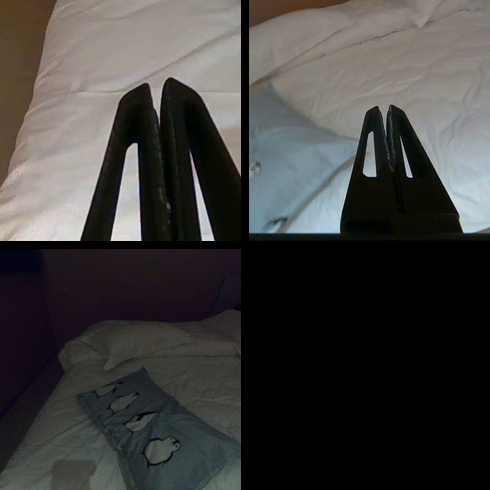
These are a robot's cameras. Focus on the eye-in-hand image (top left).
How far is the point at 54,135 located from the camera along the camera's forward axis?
49.4cm

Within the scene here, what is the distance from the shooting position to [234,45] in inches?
22.45

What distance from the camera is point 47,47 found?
0.638m

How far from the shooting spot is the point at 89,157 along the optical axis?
0.470 metres

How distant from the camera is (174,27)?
0.602 m

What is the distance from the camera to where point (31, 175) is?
470 millimetres

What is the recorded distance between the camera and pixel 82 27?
2.040 feet

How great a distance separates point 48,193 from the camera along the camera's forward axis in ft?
1.491
